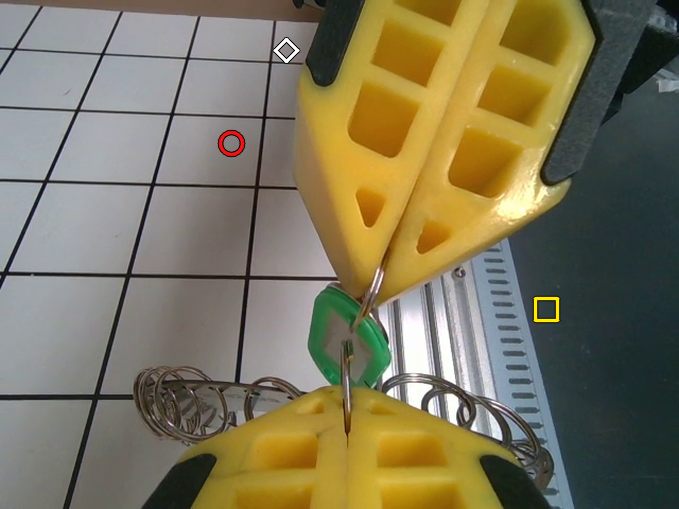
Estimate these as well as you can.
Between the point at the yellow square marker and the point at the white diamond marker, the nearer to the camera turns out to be the point at the yellow square marker.
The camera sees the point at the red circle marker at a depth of 43.8 centimetres.
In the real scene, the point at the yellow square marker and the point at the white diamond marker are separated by 42.5 centimetres, point to point.
